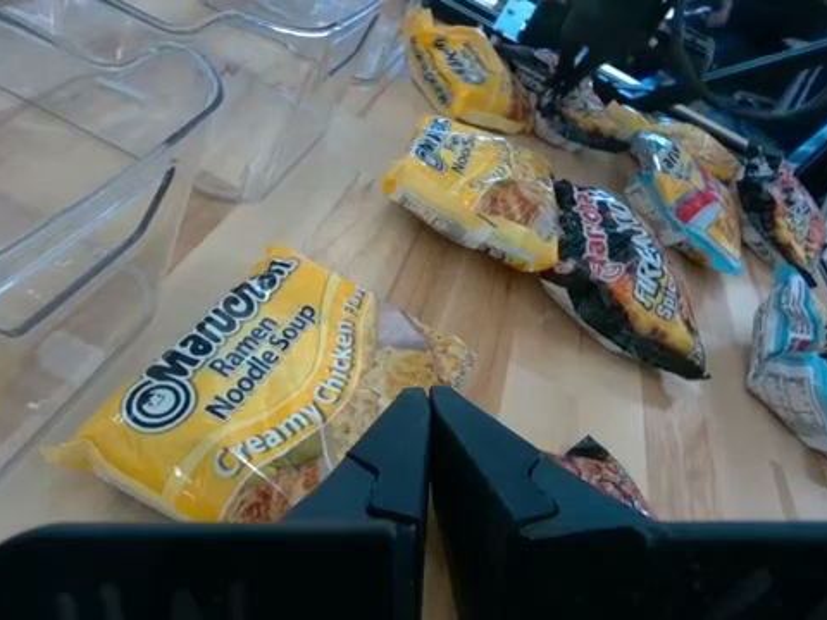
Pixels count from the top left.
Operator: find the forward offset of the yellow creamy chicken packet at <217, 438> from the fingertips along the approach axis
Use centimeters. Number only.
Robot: 6.1
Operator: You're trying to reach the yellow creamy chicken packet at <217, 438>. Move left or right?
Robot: left
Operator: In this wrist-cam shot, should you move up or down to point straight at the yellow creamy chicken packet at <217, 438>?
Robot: down
